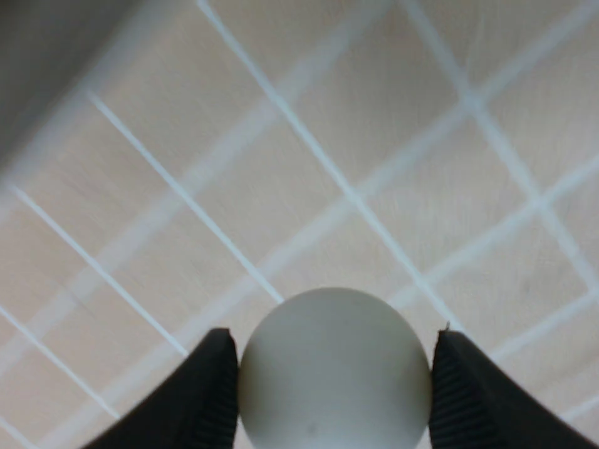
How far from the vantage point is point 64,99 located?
0.599 ft

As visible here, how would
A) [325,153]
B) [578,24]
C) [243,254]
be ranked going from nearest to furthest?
[578,24] → [325,153] → [243,254]

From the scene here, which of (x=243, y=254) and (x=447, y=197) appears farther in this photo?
(x=243, y=254)

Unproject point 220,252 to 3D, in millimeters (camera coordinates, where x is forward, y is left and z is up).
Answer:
(203, 28, -10)

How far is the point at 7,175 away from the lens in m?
0.199

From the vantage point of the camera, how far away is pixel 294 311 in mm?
107

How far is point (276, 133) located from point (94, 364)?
0.417 ft

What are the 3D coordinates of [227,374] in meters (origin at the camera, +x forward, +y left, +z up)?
(0.100, 0.013, -0.026)

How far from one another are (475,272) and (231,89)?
0.102 metres

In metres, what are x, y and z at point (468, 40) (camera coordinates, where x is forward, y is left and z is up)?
(0.158, -0.047, 0.052)

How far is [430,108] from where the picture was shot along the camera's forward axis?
0.169m

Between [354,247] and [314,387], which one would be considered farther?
[354,247]

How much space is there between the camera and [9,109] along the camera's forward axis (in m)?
0.187

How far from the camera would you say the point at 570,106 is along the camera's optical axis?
0.163 m

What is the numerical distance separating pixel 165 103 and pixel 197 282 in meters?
0.067

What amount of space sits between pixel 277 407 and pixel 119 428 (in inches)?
1.19

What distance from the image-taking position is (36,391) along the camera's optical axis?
0.803 feet

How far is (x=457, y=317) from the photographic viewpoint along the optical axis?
0.203 m

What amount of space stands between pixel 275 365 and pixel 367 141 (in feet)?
0.307

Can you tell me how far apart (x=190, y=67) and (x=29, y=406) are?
0.554 ft

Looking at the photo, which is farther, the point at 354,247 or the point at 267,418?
the point at 354,247

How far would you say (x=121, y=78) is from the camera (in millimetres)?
177

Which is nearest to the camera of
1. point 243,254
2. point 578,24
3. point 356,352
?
point 356,352
